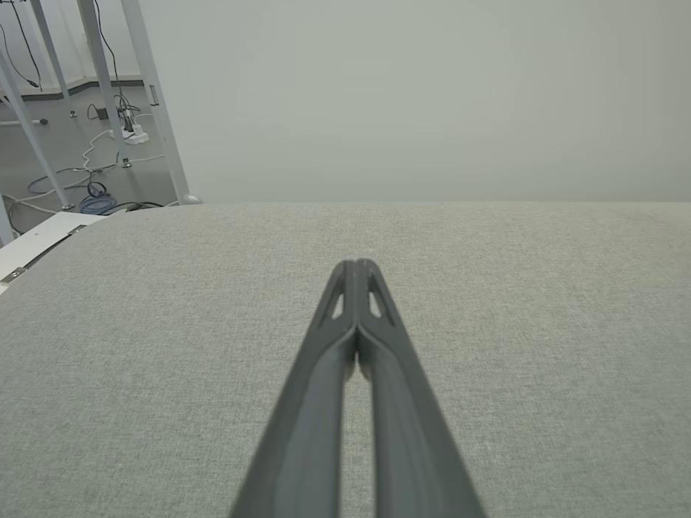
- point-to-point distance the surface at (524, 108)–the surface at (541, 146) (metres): 0.08
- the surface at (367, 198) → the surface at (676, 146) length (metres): 0.56
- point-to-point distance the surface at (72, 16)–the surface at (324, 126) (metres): 2.80
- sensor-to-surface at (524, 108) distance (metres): 0.60
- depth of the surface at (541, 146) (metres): 0.63
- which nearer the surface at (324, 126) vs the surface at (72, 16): surface at (324, 126)
